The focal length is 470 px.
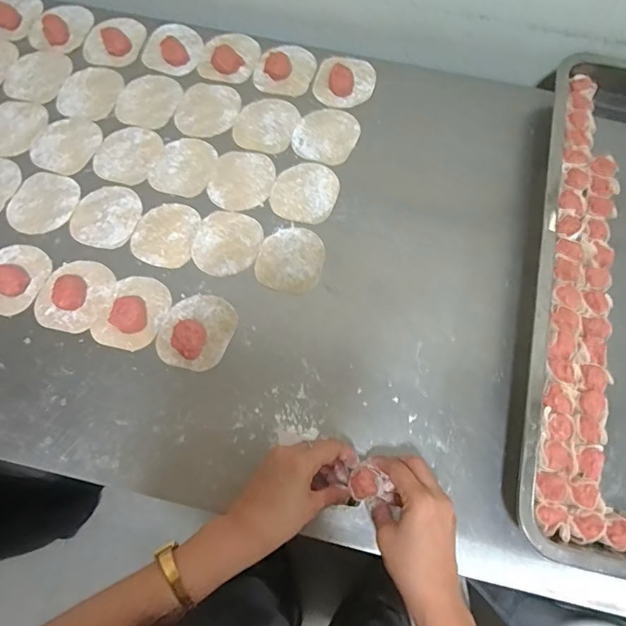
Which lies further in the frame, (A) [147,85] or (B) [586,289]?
(A) [147,85]

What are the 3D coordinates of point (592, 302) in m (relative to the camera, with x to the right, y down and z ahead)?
(0.303, -0.011, 0.505)

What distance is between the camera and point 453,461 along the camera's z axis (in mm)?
479

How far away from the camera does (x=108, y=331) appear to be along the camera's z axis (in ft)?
1.71

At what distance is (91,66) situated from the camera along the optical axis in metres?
0.63

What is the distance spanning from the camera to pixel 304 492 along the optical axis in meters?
0.41

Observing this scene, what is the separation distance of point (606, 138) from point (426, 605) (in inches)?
29.71

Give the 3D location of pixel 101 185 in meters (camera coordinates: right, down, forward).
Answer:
(-0.262, -0.158, 0.576)

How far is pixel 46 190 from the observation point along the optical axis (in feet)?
1.90

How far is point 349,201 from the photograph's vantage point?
1.877 feet

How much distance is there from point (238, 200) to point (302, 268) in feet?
0.40

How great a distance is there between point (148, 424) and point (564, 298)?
1.516 ft

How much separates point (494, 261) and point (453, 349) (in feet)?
0.39

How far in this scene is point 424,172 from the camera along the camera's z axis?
582mm

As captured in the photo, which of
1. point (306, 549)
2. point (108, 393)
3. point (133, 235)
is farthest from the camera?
point (306, 549)

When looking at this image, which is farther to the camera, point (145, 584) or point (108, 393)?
point (108, 393)

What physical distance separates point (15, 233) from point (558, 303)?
630 millimetres

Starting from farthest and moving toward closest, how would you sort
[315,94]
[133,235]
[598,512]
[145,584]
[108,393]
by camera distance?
[315,94]
[133,235]
[108,393]
[598,512]
[145,584]

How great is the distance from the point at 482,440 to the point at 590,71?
51.0 centimetres

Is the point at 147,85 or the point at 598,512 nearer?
the point at 598,512

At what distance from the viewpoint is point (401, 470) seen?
42.1 cm

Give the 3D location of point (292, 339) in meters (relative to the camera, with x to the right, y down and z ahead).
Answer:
(-0.022, 0.029, 0.515)

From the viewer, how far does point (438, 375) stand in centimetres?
50.9
